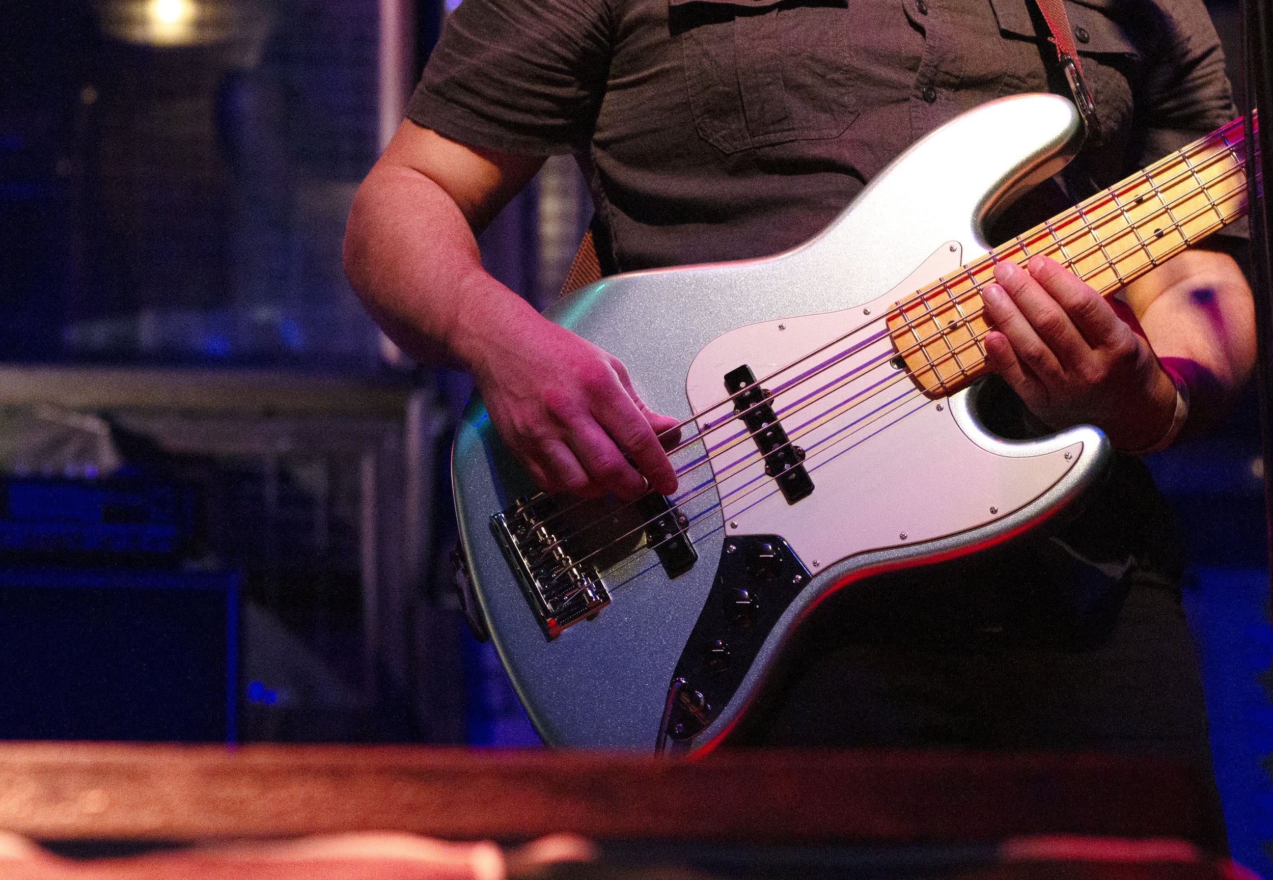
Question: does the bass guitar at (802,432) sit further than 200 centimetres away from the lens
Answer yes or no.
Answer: no

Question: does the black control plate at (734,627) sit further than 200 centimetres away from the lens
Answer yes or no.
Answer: no

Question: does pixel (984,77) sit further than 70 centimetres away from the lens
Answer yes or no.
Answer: yes

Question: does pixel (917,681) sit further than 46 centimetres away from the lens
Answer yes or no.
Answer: yes

